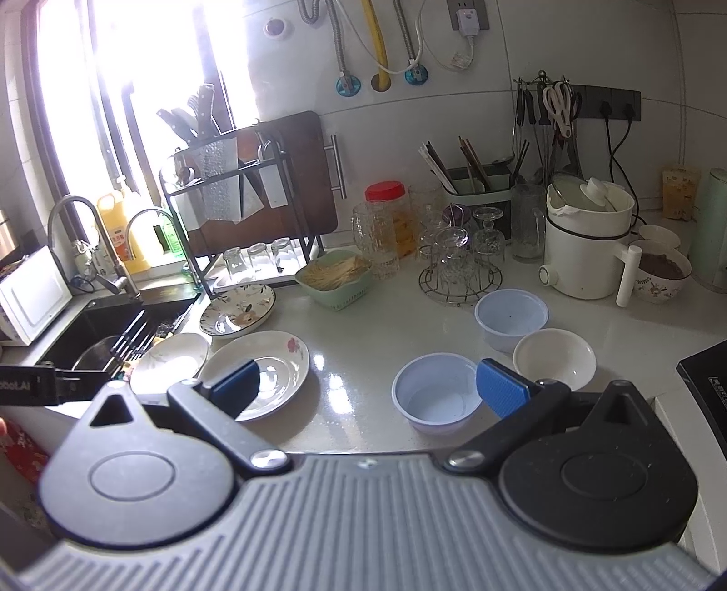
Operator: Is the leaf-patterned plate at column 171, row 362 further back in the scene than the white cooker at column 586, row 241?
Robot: yes
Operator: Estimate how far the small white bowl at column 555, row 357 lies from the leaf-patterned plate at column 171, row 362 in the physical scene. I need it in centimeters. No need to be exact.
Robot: 71 centimeters
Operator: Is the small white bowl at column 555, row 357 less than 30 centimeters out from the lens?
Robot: no
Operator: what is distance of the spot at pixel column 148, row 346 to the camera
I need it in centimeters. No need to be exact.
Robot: 82 centimeters
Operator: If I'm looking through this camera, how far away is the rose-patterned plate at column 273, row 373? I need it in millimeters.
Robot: 532 millimeters
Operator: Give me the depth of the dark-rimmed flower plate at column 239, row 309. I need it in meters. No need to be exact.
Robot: 0.73 meters
